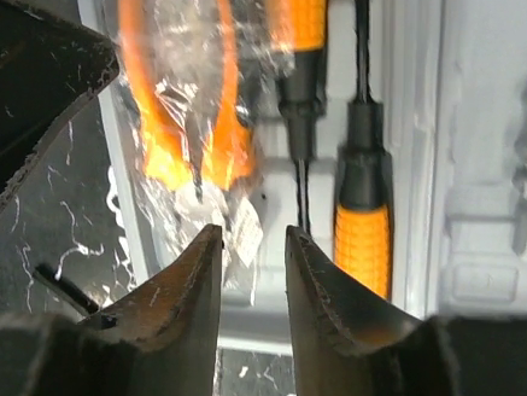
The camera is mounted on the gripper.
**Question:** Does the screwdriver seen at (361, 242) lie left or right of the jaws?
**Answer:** right

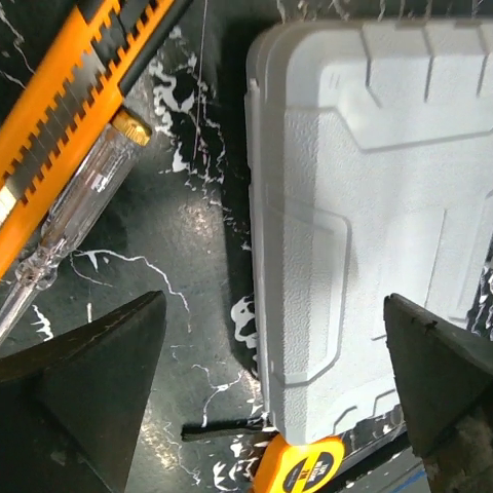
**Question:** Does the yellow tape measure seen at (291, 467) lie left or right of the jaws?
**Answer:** right

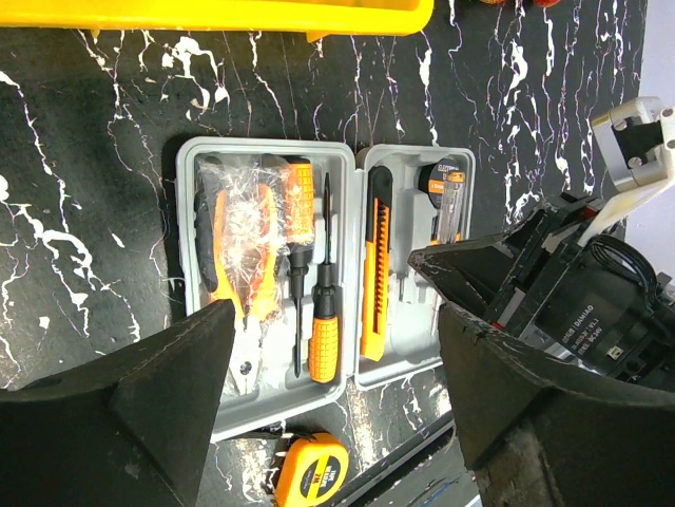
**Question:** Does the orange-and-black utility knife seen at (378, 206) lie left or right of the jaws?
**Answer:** right

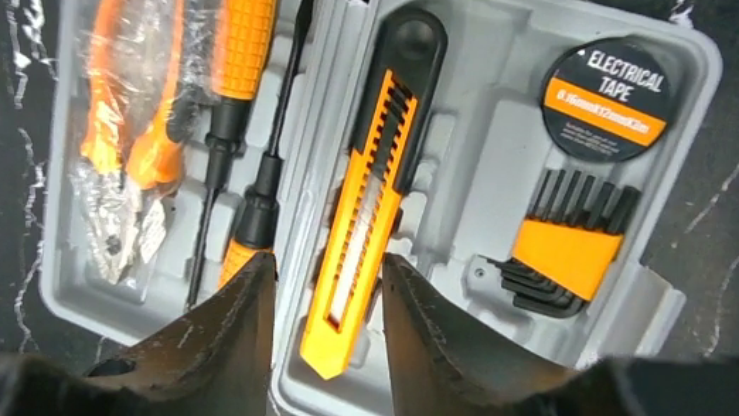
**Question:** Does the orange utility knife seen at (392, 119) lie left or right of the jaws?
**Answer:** right

